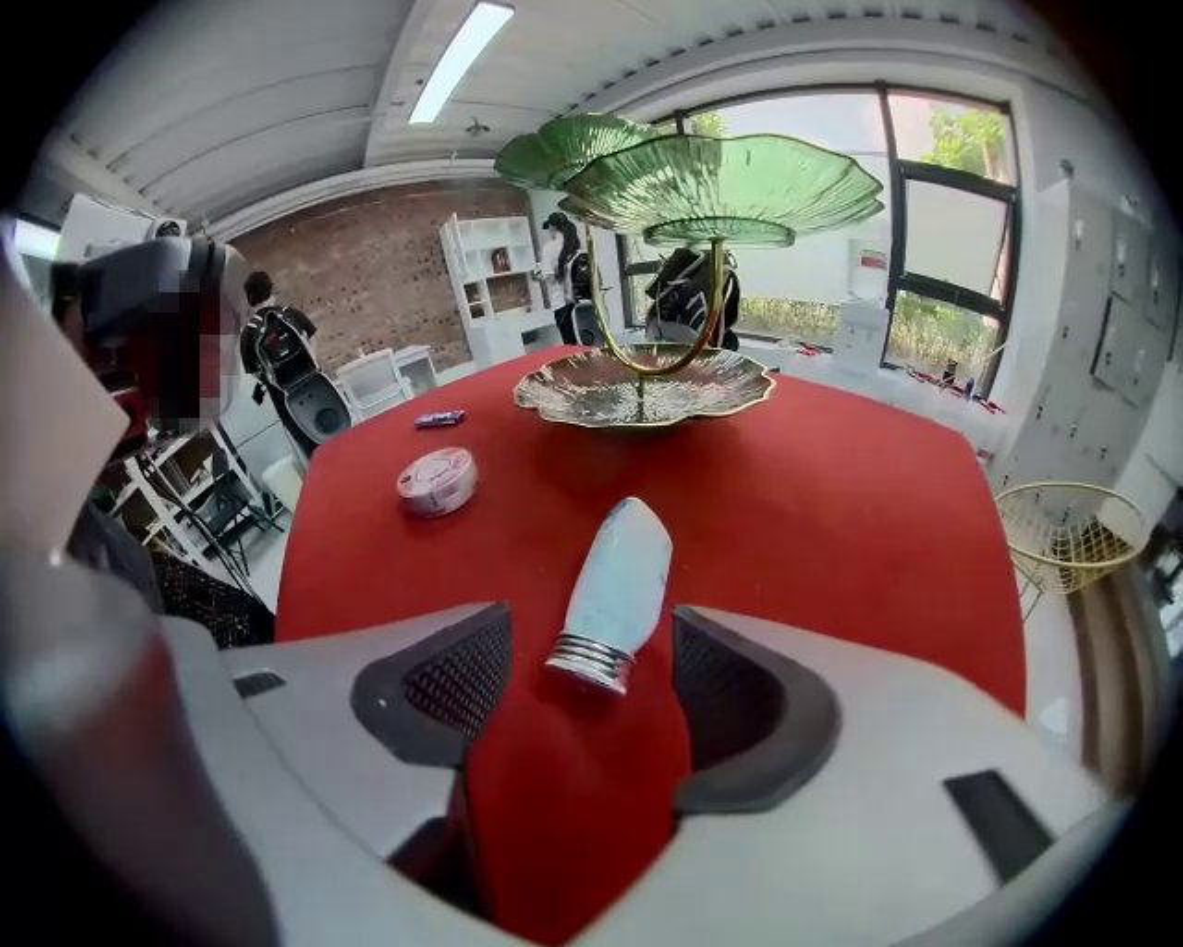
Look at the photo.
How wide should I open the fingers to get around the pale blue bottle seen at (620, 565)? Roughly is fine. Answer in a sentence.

The physical width of the pale blue bottle seen at (620, 565) comes out to 38 millimeters.

